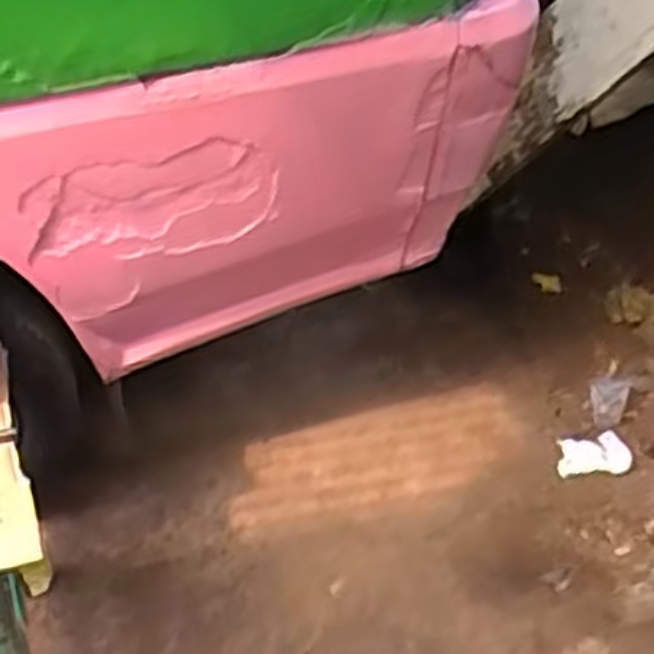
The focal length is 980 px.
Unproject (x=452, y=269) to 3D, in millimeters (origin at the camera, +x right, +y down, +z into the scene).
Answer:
(254, -115, 2092)

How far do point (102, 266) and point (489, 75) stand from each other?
52.2 cm

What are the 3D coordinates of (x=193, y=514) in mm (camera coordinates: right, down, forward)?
(-218, 306, 1569)

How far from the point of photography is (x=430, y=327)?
1.93m

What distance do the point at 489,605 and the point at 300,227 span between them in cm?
66.6

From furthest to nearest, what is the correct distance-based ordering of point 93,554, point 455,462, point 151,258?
point 455,462, point 93,554, point 151,258

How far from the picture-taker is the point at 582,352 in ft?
6.44

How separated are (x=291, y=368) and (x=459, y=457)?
0.33 metres

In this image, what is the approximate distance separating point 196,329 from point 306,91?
1.247 ft

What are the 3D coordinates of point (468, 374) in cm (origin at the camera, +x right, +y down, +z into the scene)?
(26.1, 9.1, 188.0)

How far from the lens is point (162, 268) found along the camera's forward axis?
4.095ft

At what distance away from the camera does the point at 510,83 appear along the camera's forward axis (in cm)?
125.6

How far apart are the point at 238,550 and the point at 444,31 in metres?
0.83

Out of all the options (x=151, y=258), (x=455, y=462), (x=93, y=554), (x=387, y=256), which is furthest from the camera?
(x=455, y=462)

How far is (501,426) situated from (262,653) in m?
0.63

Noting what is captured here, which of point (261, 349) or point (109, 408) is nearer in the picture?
point (109, 408)

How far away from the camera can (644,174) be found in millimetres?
2040

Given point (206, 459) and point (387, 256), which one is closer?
point (387, 256)

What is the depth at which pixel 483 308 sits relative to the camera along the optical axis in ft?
6.61

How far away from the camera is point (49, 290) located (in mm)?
1214

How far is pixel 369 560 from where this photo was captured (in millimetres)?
1553

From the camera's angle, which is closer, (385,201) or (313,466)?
(385,201)

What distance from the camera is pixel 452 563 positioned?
5.150 ft
